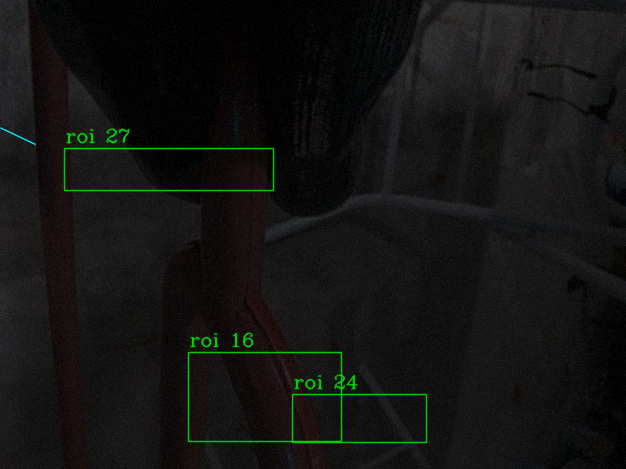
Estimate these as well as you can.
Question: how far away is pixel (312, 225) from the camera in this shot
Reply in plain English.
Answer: From where the picture was taken, pixel (312, 225) is about 111.4 cm away.

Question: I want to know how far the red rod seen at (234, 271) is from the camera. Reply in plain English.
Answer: The z-distance from the camera to the red rod seen at (234, 271) is 7.2 cm.

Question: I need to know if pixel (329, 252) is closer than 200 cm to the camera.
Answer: Yes

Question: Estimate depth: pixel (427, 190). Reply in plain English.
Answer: In camera coordinates, pixel (427, 190) has a depth of 130.6 cm.

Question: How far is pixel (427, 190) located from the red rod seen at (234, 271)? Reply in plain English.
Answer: From pixel (427, 190) to the red rod seen at (234, 271) it is 126.6 cm.

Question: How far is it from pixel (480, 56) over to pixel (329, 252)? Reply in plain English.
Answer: The distance from pixel (480, 56) to pixel (329, 252) is 46.4 cm.

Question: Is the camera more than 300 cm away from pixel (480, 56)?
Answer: No

